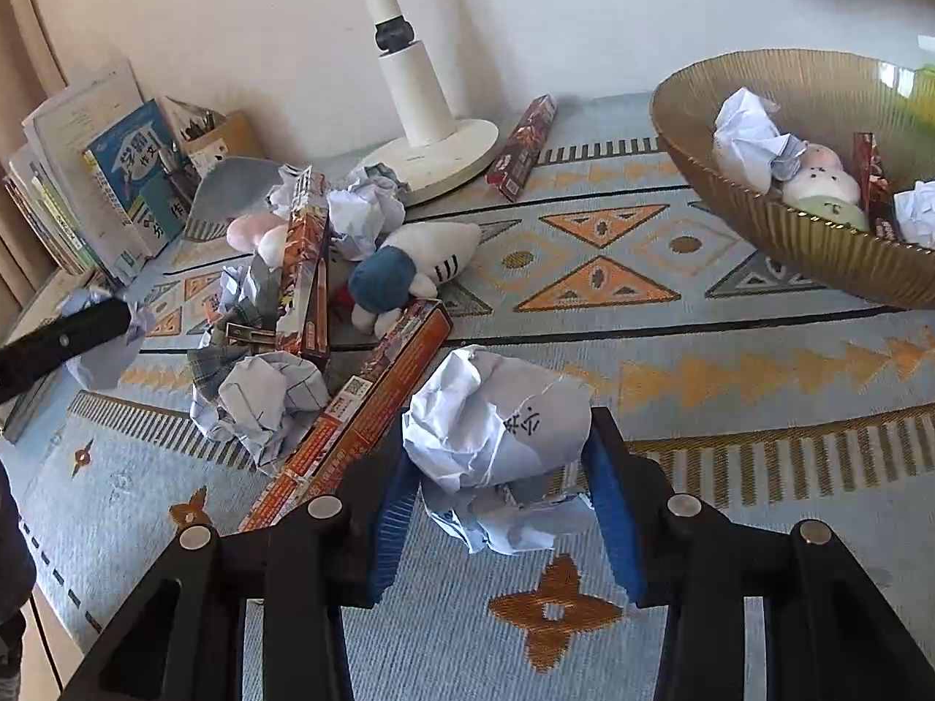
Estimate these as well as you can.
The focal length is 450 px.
distance from the long narrow printed box seen at (371, 398) to the gold ribbed bowl seen at (874, 266) is roughly 212 mm
The picture puts the gold ribbed bowl at a depth of 116 mm.
The estimated length of the plush dumpling toy seen at (419, 256) is 83 mm.
Of the two, the plush dumpling toy seen at (419, 256) and the long narrow printed box seen at (371, 398), the farther is the plush dumpling toy.
